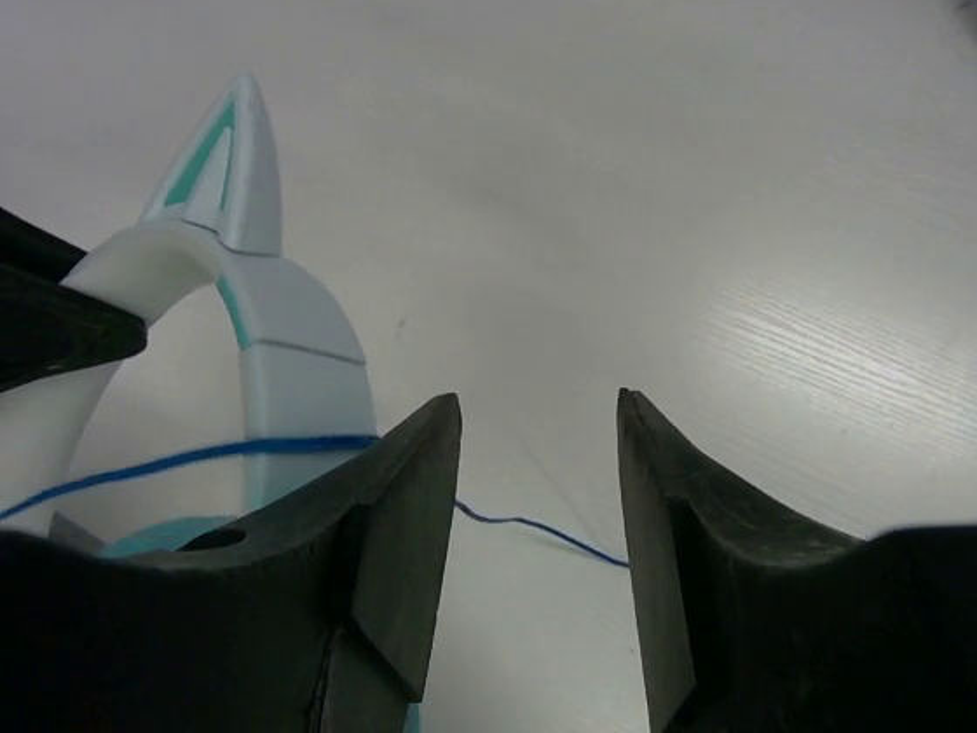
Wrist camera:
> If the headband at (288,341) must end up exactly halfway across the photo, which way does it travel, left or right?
right
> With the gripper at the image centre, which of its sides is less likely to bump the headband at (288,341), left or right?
right
